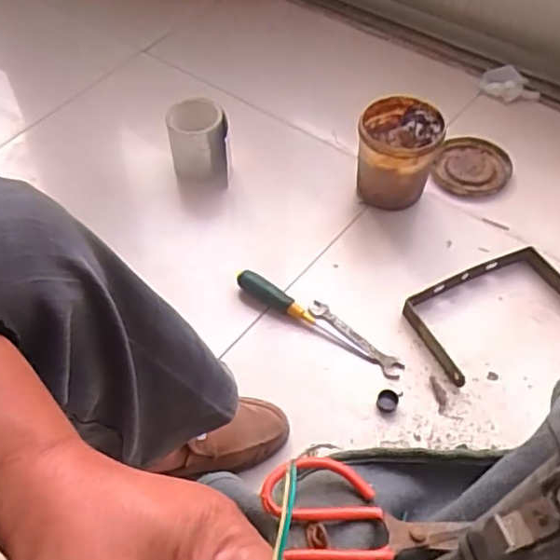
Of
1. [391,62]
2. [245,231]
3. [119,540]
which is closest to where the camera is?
[119,540]

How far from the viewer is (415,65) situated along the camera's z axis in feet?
4.148

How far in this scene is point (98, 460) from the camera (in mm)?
246

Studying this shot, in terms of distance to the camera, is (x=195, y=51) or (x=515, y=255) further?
(x=195, y=51)

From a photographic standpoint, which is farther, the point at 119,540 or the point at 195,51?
the point at 195,51

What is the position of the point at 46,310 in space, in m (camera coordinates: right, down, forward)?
(-0.139, 0.018, 0.360)

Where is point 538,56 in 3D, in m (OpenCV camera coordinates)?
(0.467, -0.405, 1.190)

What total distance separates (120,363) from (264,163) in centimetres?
76.4

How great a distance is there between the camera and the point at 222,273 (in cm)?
93.3

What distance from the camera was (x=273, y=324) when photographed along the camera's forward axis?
88.5 cm

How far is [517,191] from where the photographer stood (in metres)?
0.999

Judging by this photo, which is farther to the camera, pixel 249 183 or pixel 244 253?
pixel 249 183

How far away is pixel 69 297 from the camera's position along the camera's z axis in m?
0.375

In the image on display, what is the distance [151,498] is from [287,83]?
1179mm

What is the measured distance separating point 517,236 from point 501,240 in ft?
0.084

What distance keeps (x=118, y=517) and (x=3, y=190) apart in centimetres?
22.6

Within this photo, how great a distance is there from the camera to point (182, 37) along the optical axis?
1.351 m

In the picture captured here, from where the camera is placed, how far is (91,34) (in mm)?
1358

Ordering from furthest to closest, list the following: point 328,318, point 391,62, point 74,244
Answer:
point 391,62, point 328,318, point 74,244

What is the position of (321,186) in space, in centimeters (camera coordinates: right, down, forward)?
(6.7, -15.1, 103.2)

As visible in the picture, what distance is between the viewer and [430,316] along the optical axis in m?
0.894

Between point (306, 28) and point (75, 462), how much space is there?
1.279 meters

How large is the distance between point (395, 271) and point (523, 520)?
0.647 meters
